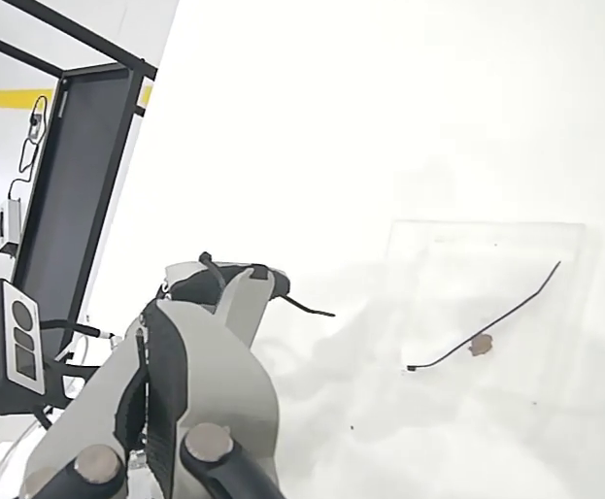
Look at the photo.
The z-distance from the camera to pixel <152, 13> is 69.9 inches.
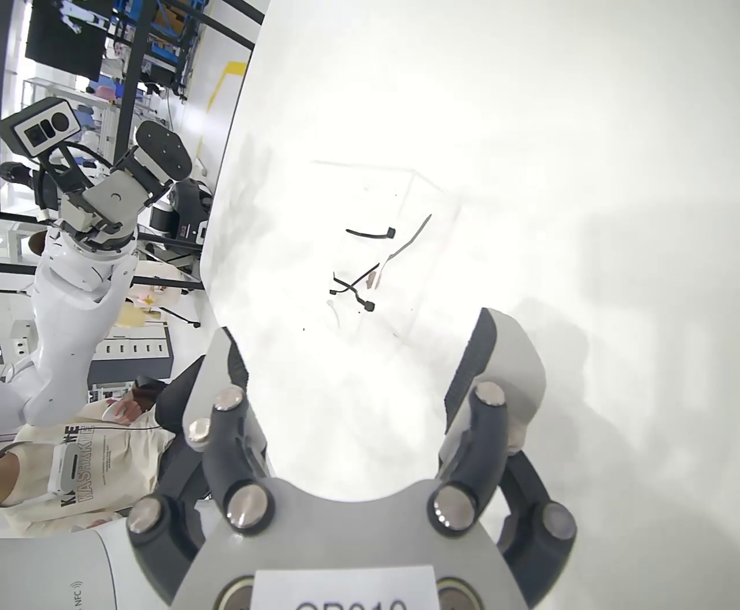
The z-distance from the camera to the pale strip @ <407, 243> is 7.0 inches.
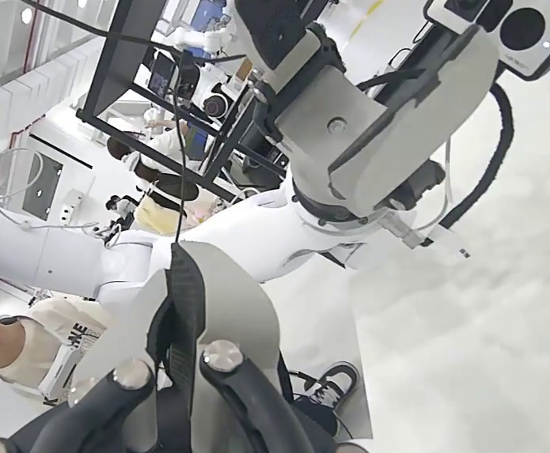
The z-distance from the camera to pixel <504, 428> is 9.8 inches.
